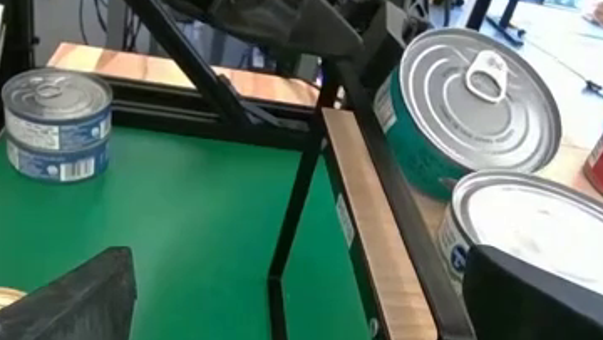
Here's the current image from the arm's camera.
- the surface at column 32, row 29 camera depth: 48.5 cm
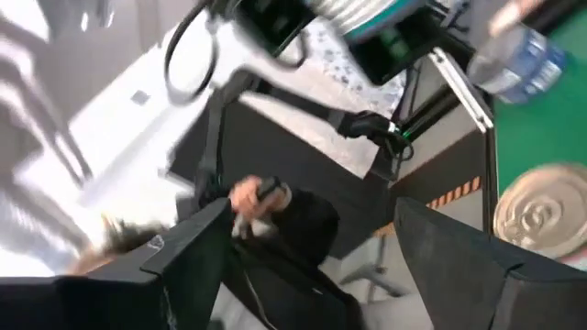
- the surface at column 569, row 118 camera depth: 31.5 cm
